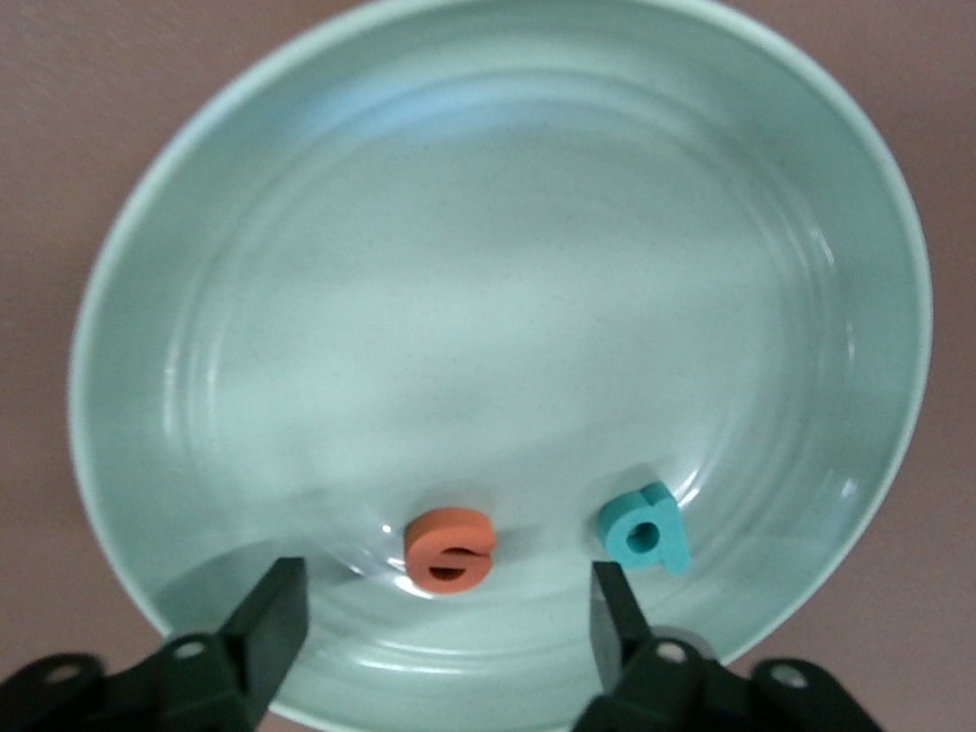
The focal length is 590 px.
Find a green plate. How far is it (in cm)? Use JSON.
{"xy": [231, 273], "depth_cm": 12.7}
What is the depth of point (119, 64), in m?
0.12
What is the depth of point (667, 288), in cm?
14.8
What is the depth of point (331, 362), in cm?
14.3
